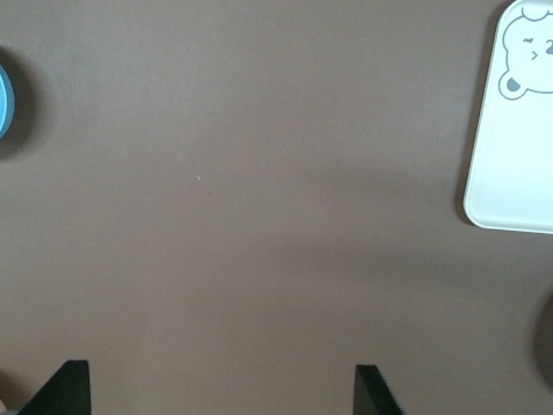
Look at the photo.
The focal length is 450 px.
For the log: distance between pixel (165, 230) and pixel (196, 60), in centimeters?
Close to 20.7 cm.
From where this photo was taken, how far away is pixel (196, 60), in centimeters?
It's 52.1 cm away.
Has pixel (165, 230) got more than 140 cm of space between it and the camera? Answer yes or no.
No
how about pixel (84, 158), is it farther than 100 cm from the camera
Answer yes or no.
No
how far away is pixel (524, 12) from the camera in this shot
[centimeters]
About 52.7 cm.
